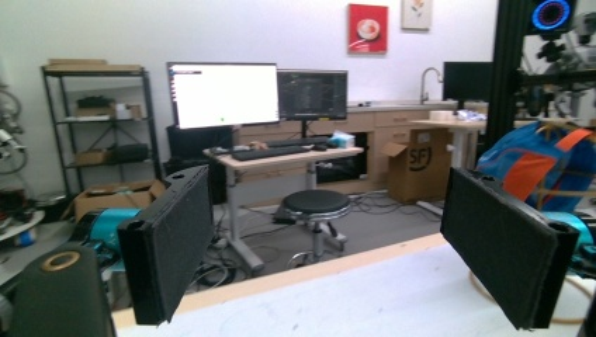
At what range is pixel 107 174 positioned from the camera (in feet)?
9.221

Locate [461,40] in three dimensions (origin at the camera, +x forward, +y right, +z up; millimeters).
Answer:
(3661, 1974, 1551)

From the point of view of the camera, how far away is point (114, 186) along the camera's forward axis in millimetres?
2559

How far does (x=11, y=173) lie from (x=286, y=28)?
2722 mm

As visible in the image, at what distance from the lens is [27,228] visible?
2077 millimetres

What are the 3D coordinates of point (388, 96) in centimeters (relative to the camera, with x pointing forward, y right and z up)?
(353.2, 104.6, 83.6)

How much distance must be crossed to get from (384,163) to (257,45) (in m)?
1.706

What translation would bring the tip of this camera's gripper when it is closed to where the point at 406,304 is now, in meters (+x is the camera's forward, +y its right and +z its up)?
(0.331, 0.149, -0.192)

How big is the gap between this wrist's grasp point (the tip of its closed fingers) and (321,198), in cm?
129.5

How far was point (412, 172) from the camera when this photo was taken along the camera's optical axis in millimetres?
2585

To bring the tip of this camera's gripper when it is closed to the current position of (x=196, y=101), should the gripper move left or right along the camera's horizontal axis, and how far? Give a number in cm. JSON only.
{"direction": "left", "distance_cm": 55.9}

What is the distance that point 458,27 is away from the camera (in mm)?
3620

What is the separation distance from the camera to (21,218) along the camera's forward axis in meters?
2.210

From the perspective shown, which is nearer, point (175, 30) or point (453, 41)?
point (175, 30)

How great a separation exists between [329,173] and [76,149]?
2312 mm

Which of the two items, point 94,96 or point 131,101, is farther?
point 131,101

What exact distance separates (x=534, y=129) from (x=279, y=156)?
1.260 m

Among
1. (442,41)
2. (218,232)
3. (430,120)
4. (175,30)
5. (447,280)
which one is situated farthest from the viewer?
(442,41)

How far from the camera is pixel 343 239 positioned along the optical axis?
189.7 cm

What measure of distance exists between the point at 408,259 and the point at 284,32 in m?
2.943

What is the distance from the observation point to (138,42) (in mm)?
2682

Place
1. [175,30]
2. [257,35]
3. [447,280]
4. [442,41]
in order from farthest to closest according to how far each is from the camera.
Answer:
[442,41]
[257,35]
[175,30]
[447,280]

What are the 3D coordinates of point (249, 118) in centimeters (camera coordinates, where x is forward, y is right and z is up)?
(178.7, -28.5, 29.0)

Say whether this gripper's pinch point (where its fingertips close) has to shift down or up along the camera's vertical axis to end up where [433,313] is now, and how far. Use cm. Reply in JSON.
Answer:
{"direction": "down", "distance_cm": 19.5}

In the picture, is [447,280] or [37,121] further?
[37,121]

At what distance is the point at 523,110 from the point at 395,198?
6.000 ft

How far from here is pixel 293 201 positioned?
4.469 feet
